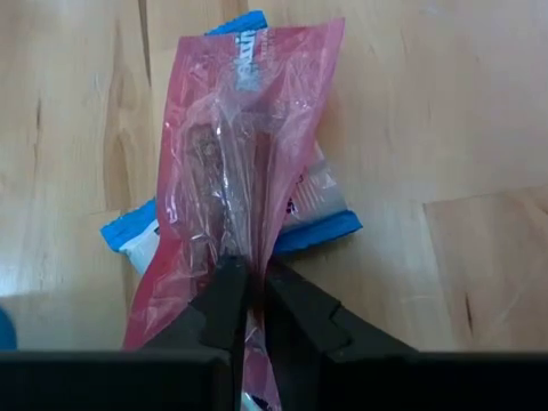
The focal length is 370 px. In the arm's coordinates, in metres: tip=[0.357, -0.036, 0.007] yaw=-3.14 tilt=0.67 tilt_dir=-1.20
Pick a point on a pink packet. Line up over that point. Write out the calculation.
Pink packet: at (234, 195)
Going straight down, the gripper lands at: (262, 277)
Offset right in the picture ≈ -0.002 m
Offset up in the picture ≈ 0.020 m
Picture right, in the arm's axes = (cos(yaw), sin(yaw)) = (cos(-3.14), sin(-3.14)) = (-1.000, -0.002)
Picture up, in the arm's axes = (-sin(yaw), cos(yaw)) = (0.002, -1.000)
Move = offset right × picture right + offset up × picture up = -0.002 × (-1.000, -0.002) + 0.020 × (0.002, -1.000) = (0.002, -0.020) m
Target = tip + move = (0.357, -0.036) + (0.002, -0.020) = (0.359, -0.056) m
Length of the move = √(0.002² + (-0.020)²) = 0.02010 m
Lined up to begin with (within 0.02 m)? 0.02010 ≥ 0.02, so no
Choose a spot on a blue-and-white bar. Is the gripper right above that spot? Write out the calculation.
Blue-and-white bar: at (309, 223)
Going straight down, the gripper lands at: (262, 277)
Offset right in the picture ≈ 0.017 m
Offset up in the picture ≈ 0.014 m
Picture right, in the arm's axes = (cos(yaw), sin(yaw)) = (cos(-3.14), sin(-3.14)) = (-1.000, -0.002)
Picture up, in the arm's axes = (-sin(yaw), cos(yaw)) = (0.002, -1.000)
Move = offset right × picture right + offset up × picture up = 0.017 × (-1.000, -0.002) + 0.014 × (0.002, -1.000) = (-0.017, -0.014) m
Target = tip + move = (0.357, -0.036) + (-0.017, -0.014) = (0.340, -0.050) m
Length of the move = √((-0.017)² + (-0.014)²) = 0.022 m
Lined up (within 0.02 m)? 0.022 ≥ 0.02, so no
